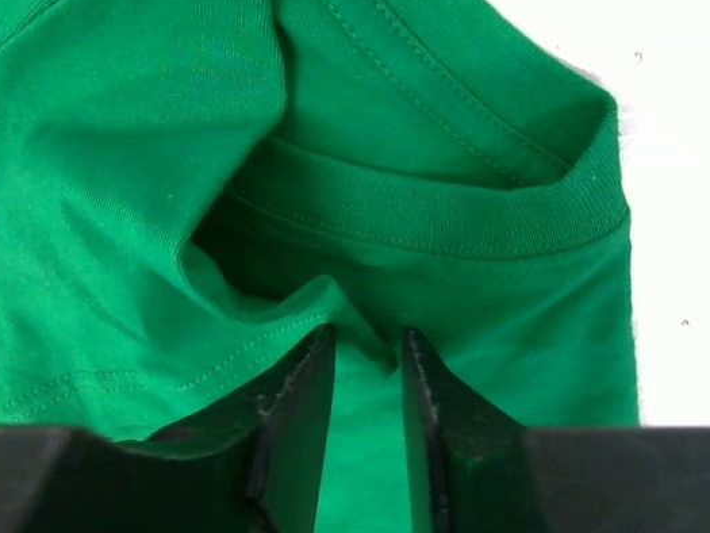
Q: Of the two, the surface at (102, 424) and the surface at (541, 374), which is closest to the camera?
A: surface at (541, 374)
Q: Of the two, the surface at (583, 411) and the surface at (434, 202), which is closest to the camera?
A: surface at (434, 202)
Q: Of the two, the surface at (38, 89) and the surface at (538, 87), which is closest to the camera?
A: surface at (538, 87)
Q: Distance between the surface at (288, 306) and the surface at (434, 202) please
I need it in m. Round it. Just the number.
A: 0.04
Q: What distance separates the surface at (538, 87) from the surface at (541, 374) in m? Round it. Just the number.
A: 0.08
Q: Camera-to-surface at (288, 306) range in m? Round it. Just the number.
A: 0.13
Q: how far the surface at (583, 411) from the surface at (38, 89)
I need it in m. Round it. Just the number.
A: 0.17
